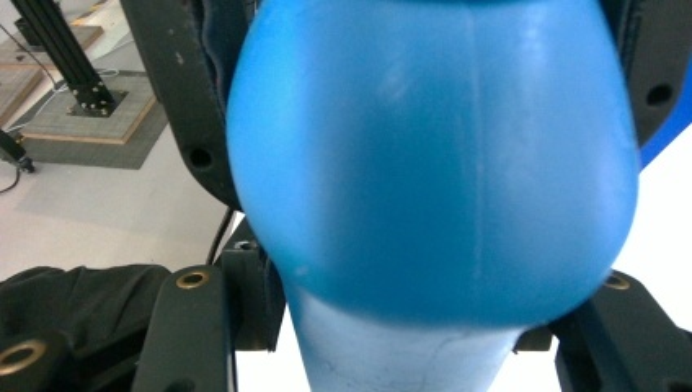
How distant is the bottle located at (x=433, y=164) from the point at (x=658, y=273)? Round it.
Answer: 36 centimeters
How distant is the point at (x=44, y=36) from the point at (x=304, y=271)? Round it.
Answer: 167 centimeters
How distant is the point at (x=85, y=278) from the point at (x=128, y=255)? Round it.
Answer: 76 centimeters
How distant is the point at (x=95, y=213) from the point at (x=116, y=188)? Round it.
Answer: 11 centimeters
